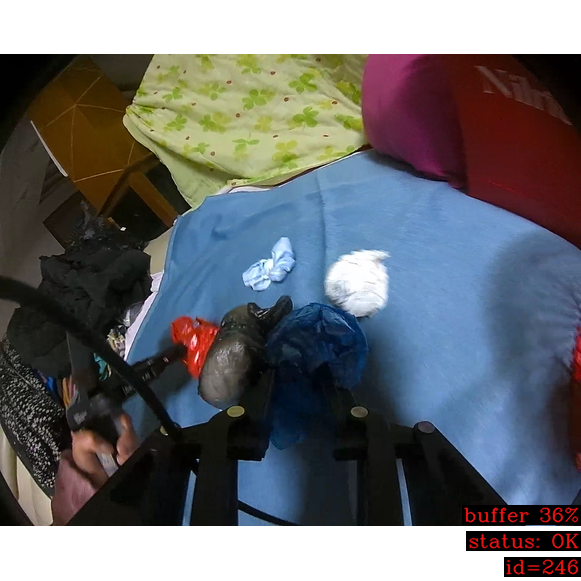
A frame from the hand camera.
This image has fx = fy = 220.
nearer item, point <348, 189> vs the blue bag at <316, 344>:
the blue bag at <316, 344>
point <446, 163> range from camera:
217 millimetres
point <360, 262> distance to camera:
181 millimetres
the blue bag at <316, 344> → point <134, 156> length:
1180 millimetres
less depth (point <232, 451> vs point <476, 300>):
point <232, 451>
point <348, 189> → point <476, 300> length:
302 millimetres
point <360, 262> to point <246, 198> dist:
517 millimetres
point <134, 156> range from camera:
648 millimetres
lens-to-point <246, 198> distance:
572 millimetres
